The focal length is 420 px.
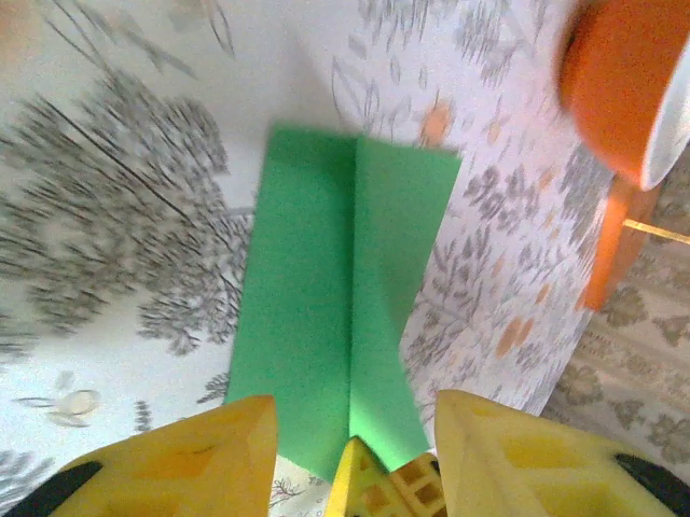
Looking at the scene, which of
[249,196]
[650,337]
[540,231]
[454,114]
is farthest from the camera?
[650,337]

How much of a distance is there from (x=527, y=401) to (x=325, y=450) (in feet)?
1.358

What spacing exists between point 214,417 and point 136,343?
43 mm

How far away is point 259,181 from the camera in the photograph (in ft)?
0.379

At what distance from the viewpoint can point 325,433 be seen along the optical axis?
191 millimetres

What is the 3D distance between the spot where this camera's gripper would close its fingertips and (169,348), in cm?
5.7

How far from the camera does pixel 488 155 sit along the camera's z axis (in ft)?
0.659

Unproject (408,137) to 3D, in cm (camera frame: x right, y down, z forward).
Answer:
(2.2, -4.4, 15.3)

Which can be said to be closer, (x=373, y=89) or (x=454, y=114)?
(x=373, y=89)

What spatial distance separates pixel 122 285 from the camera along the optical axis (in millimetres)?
100

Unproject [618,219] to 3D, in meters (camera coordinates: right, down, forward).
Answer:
(0.268, -0.040, 0.414)

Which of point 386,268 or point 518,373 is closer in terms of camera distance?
point 386,268

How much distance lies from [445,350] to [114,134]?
0.222 meters

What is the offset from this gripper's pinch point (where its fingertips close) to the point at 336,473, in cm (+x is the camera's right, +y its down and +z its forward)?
(-0.7, 6.8, 10.6)

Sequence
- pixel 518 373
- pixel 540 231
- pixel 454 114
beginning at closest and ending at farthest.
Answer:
pixel 454 114 → pixel 540 231 → pixel 518 373

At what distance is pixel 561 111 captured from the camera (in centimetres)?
24.1

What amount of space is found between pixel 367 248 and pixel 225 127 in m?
0.075

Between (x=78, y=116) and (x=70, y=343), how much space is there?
51 millimetres

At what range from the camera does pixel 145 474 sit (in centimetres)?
6.4

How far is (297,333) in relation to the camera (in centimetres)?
15.2

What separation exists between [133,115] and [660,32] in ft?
0.651

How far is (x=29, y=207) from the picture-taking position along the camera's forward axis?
0.265ft

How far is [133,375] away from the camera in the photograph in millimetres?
112

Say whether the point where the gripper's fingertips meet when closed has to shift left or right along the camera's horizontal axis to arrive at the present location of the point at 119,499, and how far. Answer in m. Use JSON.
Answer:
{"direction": "left", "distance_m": 0.034}

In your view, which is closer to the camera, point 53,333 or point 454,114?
point 53,333

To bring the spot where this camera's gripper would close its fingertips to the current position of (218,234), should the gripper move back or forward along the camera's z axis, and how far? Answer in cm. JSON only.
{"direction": "forward", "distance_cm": 1.9}

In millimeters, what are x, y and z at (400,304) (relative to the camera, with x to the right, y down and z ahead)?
(24, 21, 198)
